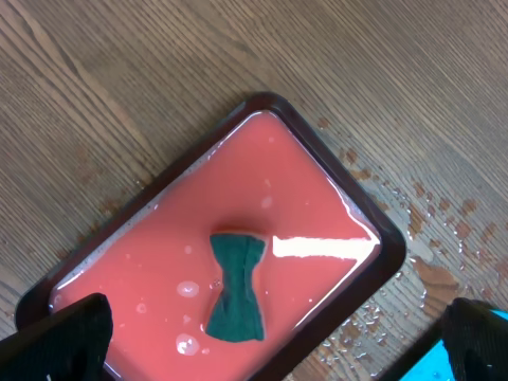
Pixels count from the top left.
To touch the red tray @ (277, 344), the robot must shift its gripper 0 mm right, 187 mm down and 145 mm forward.
